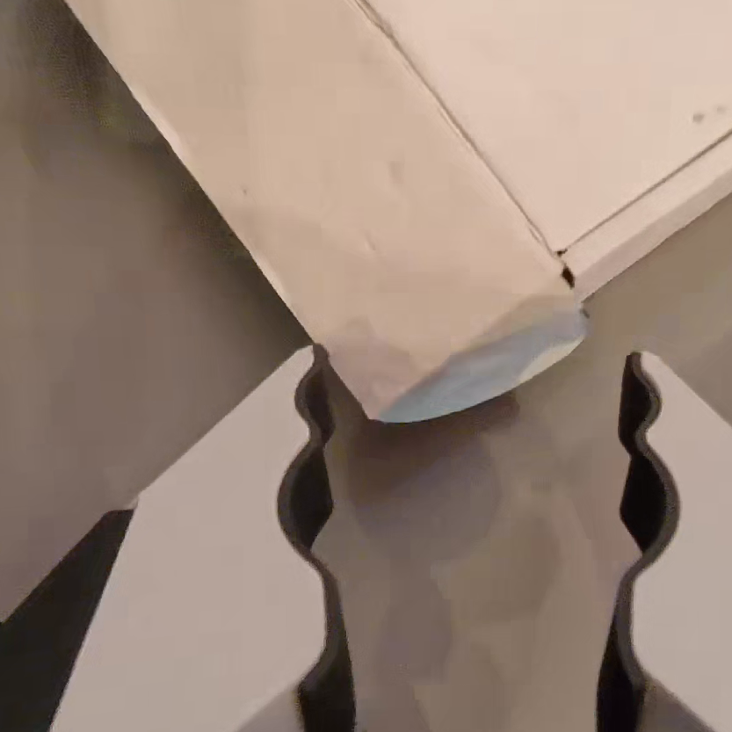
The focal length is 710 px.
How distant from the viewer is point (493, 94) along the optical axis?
14.1 centimetres

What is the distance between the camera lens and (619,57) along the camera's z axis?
139 millimetres

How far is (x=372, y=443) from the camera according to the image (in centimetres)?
18.4

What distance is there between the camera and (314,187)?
15.5cm

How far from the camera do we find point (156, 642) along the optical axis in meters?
0.076

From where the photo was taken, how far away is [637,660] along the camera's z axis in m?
0.066

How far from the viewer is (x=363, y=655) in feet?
0.572

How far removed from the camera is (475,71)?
14.2cm

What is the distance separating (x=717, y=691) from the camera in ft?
0.203
